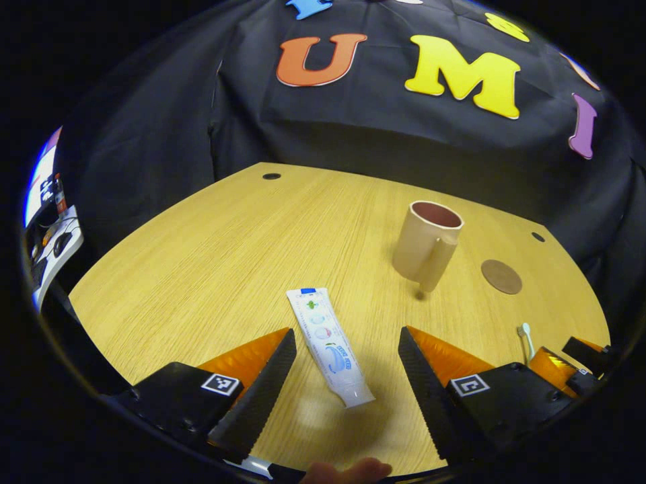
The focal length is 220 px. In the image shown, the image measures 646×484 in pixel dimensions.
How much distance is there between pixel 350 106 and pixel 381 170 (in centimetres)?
23.8

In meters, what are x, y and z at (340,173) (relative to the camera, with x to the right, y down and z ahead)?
(0.047, -0.225, 0.587)

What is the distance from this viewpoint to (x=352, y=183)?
52.4 centimetres

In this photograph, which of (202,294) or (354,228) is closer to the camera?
(202,294)

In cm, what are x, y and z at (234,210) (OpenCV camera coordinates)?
(-17.3, -7.0, 39.1)

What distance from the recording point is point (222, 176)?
0.72m

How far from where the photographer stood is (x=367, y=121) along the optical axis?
504 millimetres

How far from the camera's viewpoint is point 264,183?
502 mm

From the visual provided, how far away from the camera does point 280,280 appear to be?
25.2 cm

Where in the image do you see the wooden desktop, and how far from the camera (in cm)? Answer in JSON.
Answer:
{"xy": [206, 255], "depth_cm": 27.9}

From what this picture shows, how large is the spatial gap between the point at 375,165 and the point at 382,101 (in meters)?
0.22

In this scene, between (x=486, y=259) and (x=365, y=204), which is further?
(x=365, y=204)

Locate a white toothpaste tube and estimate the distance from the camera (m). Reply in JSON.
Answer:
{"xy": [329, 346], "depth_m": 0.173}

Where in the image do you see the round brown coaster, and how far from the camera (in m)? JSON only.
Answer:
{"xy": [501, 276], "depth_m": 0.254}

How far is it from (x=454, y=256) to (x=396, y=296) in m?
0.15

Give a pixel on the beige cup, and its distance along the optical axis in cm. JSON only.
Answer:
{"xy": [426, 242], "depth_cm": 22.2}

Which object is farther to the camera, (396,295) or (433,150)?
(433,150)

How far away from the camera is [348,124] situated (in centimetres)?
52.3

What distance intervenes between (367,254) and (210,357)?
24.8cm

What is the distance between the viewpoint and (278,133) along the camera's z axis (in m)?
0.60

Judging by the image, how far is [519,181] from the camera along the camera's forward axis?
1.391 feet
